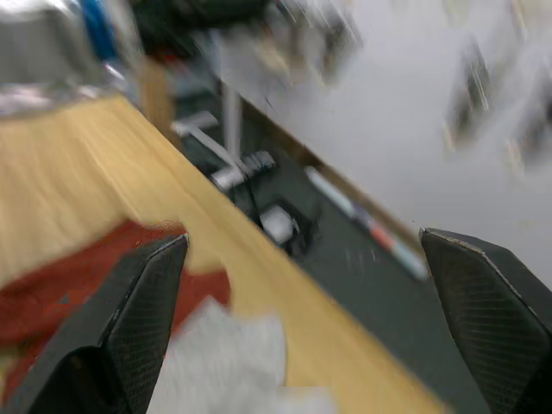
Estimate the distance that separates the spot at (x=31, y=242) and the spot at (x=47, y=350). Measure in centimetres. 39 centimetres or so.
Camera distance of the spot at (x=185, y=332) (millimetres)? Approximately 301 millimetres.
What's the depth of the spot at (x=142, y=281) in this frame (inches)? About 3 inches.
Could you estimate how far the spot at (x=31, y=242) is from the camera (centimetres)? The depth is 37 centimetres.
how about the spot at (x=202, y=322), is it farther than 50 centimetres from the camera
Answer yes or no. no
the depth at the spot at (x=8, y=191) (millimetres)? The camera is 429 millimetres from the spot at (x=8, y=191).
